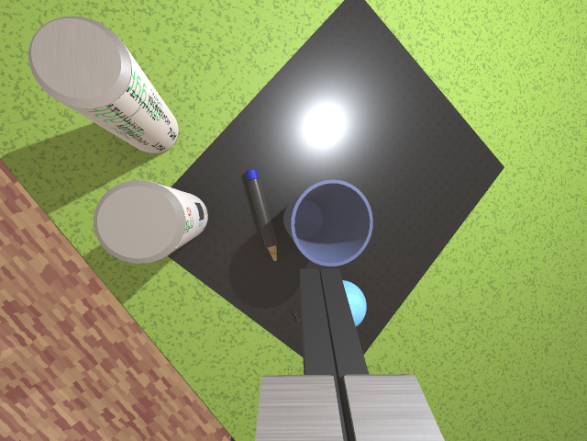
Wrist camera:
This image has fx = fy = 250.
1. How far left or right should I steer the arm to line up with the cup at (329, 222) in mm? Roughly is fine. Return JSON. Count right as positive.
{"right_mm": 34}
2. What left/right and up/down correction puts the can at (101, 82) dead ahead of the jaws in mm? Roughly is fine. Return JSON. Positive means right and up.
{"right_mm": -123, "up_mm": 76}
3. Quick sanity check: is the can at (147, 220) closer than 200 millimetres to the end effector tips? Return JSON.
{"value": true}
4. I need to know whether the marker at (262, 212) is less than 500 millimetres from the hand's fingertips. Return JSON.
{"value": true}
